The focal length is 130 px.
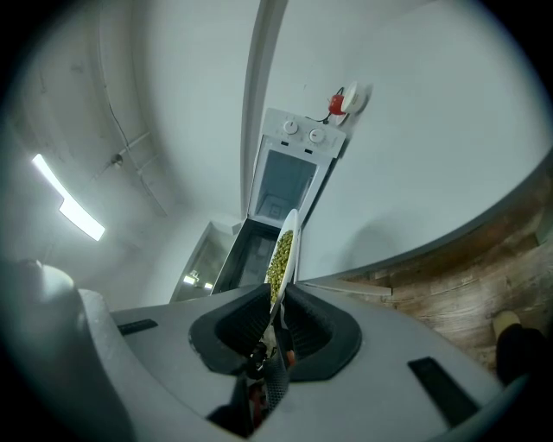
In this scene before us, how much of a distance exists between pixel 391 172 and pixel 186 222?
302.9cm

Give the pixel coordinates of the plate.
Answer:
(289, 246)

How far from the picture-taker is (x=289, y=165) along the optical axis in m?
0.47

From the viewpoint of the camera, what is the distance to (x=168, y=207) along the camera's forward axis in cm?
235.7

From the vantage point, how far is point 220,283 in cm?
34.7

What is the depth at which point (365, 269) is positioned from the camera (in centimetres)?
17.2

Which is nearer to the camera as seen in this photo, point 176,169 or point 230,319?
point 230,319

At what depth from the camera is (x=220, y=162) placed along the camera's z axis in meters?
1.57

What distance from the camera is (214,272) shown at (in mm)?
3546

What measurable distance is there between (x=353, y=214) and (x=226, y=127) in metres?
1.52

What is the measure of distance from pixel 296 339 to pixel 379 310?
6.9cm

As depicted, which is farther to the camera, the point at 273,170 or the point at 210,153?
the point at 210,153

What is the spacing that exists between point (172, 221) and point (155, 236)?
46.9 cm

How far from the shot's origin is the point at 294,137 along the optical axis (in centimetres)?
34.6

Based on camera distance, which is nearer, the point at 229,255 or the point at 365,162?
the point at 365,162

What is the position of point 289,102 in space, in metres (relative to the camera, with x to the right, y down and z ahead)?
(0.126, -1.094, 0.974)

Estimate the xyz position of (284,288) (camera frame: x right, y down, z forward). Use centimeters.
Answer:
(0.7, 5.7, 10.1)

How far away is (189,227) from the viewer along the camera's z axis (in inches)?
92.99
